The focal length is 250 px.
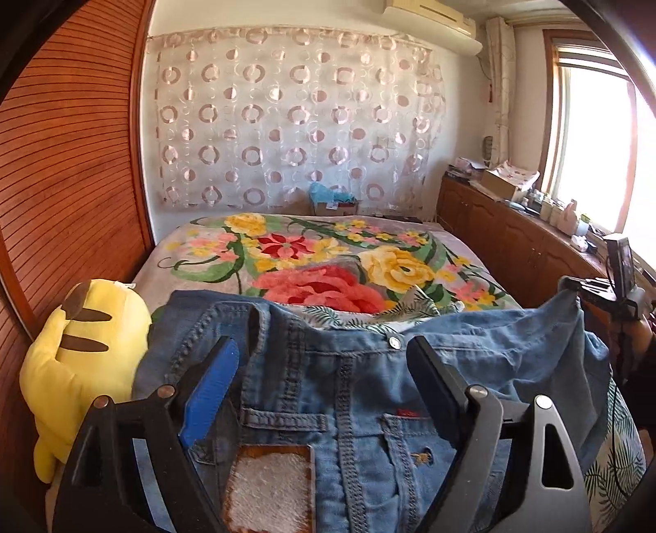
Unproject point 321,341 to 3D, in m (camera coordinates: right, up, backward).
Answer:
(-0.001, -0.042, -0.161)

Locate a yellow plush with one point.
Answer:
(81, 361)

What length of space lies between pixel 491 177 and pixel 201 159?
2088mm

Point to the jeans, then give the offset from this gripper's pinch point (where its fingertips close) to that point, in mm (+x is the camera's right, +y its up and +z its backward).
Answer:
(352,393), offset (22, -47, -33)

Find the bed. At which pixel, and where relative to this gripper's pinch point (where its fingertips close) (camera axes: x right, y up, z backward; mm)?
(286, 246), offset (-136, 149, -839)

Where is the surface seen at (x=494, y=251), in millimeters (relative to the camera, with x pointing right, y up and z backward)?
(1157, 165, -1419)

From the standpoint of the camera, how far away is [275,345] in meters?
0.158

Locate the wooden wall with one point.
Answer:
(61, 184)

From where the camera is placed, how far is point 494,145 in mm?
1491

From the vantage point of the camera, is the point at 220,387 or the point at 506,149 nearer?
the point at 220,387

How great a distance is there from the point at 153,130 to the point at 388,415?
82.71 inches

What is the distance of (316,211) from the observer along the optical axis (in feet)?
5.684

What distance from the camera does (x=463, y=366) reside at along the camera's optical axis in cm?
20.5

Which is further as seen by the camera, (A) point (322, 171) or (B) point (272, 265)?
(A) point (322, 171)

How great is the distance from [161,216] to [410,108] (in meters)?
2.116

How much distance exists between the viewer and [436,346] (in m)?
0.203

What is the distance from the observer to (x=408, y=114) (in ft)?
5.087

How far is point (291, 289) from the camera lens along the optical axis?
762mm

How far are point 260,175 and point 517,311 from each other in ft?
5.753

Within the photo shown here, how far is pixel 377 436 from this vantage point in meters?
0.151

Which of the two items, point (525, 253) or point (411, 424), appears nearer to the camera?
point (411, 424)
